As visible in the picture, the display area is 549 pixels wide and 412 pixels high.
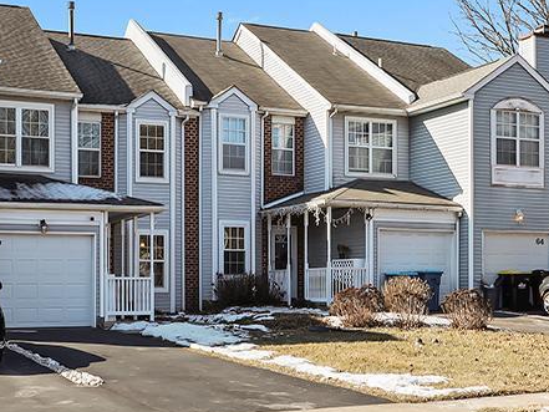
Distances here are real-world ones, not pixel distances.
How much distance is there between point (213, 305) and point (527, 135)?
11078mm

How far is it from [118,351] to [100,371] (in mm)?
2675

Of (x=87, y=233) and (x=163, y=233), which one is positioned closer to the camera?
(x=87, y=233)

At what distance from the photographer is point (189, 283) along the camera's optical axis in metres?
26.2

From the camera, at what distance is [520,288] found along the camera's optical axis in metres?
26.9

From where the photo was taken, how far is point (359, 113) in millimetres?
28442

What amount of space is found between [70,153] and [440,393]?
1541 cm

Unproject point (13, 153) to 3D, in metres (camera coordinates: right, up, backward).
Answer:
(-6.94, 1.39, -23.80)

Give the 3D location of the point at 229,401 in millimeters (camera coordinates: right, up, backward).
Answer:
(-561, -2447, -11157)

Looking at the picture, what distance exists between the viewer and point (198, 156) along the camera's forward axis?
26694mm

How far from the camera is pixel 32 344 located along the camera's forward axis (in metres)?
17.3

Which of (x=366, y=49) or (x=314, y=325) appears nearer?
(x=314, y=325)

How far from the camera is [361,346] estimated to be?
1684 cm

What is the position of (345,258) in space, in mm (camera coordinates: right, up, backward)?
(2081, -1571, -27003)

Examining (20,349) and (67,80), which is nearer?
(20,349)

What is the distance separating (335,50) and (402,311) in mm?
13754

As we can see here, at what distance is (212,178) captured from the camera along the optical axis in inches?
1054

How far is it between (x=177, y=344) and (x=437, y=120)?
45.7 ft

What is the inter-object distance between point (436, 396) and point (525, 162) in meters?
18.2

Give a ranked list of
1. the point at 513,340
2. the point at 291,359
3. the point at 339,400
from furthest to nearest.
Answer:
the point at 513,340, the point at 291,359, the point at 339,400

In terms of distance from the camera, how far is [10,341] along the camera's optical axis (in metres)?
17.4

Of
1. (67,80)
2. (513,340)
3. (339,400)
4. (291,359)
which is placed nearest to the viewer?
(339,400)

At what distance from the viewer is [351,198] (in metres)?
25.1
